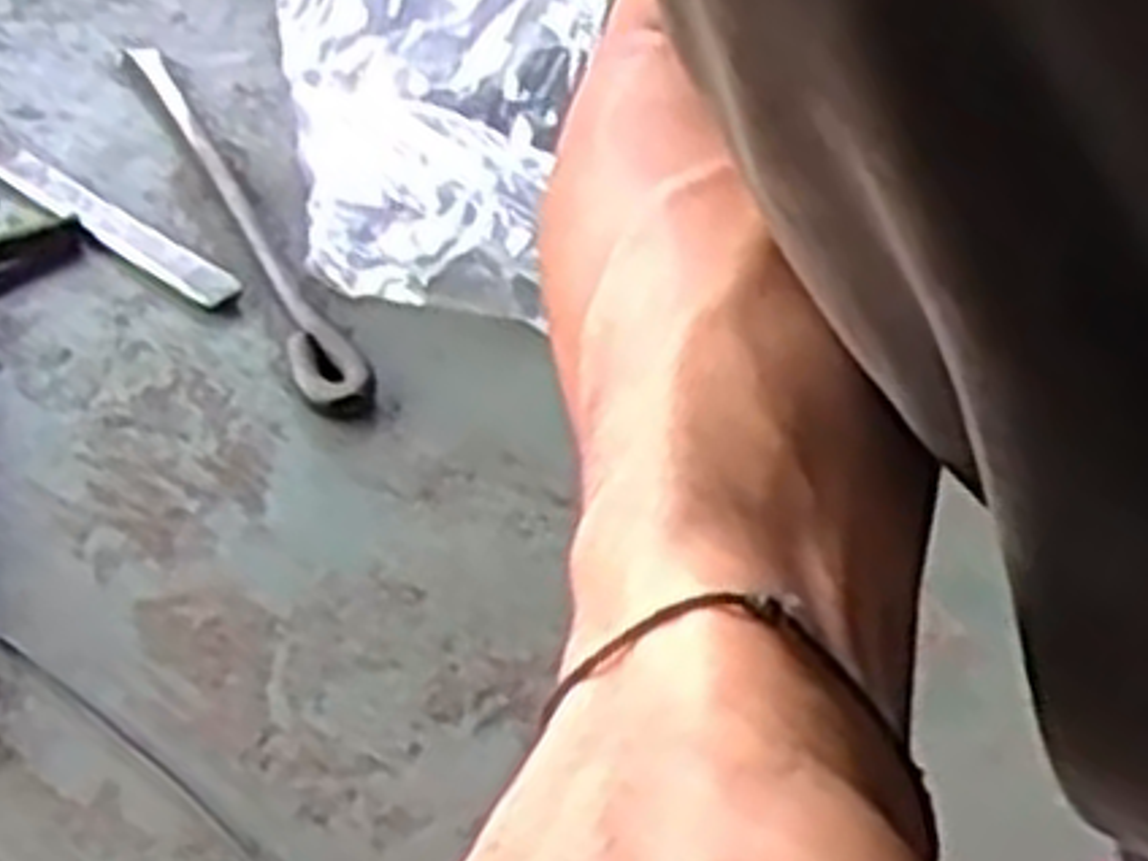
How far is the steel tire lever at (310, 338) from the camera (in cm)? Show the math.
Edge pixels: (124, 51), (367, 416)
Actual size ≈ 18.7 cm
Size in the image = √((367 − 124)² + (416 − 51)²) = 438 px
Focal length ≈ 1870 px
Distance = focal length × actual size / size in the image = 1870 × 18.7 / 438 = 79.8 cm
